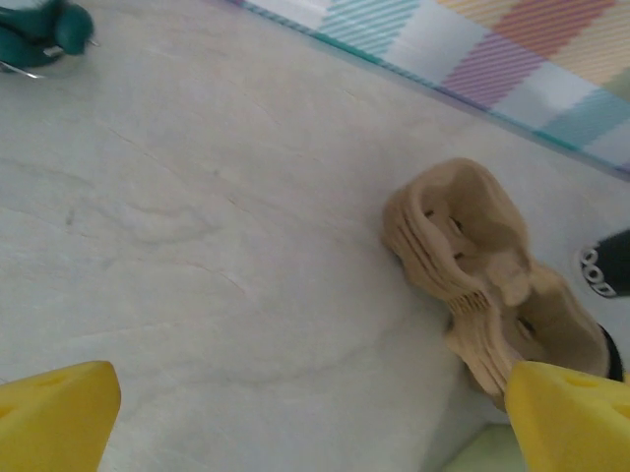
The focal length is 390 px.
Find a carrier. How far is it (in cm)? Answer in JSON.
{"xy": [482, 270], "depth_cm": 30.0}
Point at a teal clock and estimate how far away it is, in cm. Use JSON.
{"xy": [39, 29], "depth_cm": 27.1}
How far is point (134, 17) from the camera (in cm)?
35.2
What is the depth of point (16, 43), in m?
0.27
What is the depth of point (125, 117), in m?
0.31
